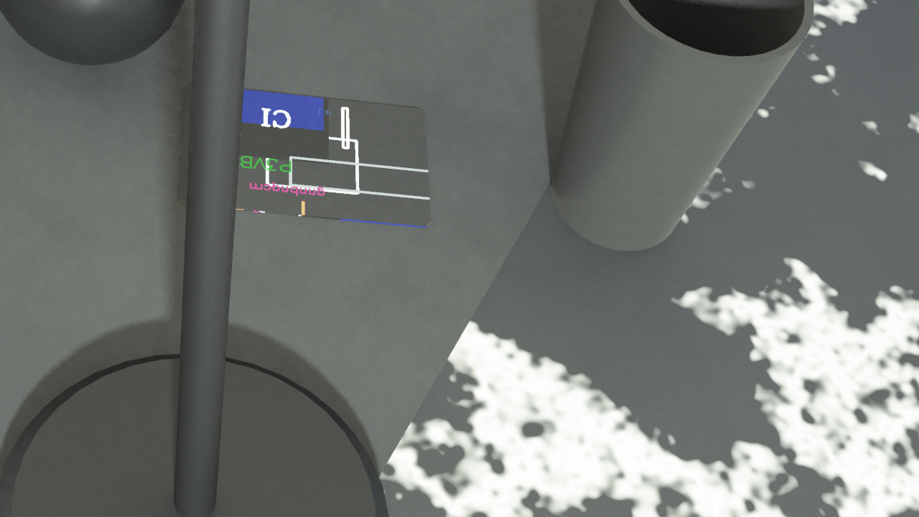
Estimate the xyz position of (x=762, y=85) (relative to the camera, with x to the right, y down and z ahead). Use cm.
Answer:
(9.4, -5.4, 57.1)

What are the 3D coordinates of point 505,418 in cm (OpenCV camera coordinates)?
(1.5, 5.1, 58.8)

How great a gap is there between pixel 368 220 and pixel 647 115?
0.347ft

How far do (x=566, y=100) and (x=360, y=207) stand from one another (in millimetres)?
99

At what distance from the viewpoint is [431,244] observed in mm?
624

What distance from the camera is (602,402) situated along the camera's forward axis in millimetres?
600

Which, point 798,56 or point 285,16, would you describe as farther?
point 798,56

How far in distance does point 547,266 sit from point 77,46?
0.174m

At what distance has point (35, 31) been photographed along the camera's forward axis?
60.3cm

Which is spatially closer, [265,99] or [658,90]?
[658,90]

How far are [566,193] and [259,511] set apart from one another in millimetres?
171

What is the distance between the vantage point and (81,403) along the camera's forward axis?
0.536m

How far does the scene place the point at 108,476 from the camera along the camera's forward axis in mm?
524

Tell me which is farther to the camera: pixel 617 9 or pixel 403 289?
pixel 403 289

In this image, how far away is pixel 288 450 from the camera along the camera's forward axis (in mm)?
542

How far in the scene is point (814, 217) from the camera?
0.671 metres

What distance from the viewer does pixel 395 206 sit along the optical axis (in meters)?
0.629
